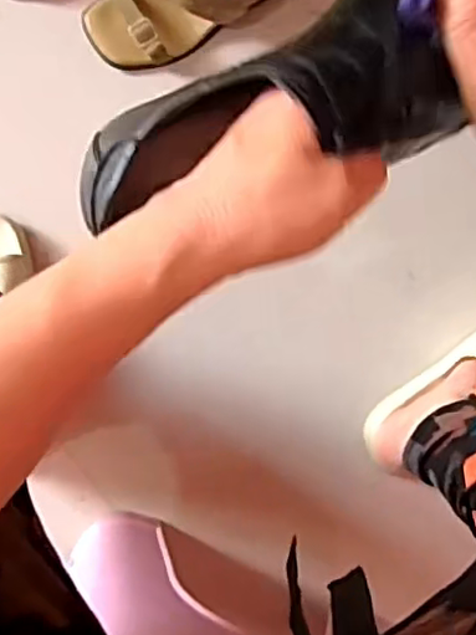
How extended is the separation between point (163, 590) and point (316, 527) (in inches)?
8.68

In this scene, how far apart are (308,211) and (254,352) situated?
54.8 cm

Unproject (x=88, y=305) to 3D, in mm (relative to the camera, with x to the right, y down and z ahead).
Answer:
(-57, -5, 288)

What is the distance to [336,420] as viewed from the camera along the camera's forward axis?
83.2 cm

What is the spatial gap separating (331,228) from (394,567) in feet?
1.944

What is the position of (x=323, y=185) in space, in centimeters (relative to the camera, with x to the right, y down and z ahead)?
(3.5, -5.3, 29.6)

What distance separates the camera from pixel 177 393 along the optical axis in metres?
0.829

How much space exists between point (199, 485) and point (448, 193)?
41.8cm

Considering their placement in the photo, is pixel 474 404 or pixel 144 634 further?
pixel 474 404

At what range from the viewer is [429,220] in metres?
0.806

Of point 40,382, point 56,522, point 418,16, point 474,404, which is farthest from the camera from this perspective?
point 56,522

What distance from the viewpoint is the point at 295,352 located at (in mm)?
838

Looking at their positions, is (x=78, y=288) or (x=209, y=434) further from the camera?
(x=209, y=434)

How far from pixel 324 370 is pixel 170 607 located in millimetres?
313

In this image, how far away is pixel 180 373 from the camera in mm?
830

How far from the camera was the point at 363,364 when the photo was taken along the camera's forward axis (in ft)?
2.734

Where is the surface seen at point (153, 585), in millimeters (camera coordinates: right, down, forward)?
(-73, 234, 662)

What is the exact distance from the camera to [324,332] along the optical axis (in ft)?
2.749

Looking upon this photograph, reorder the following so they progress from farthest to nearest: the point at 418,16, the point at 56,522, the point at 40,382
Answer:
the point at 56,522 > the point at 418,16 > the point at 40,382

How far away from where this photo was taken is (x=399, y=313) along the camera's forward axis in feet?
2.712

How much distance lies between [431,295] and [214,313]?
0.243 metres

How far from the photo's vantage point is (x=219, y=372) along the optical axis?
834 millimetres
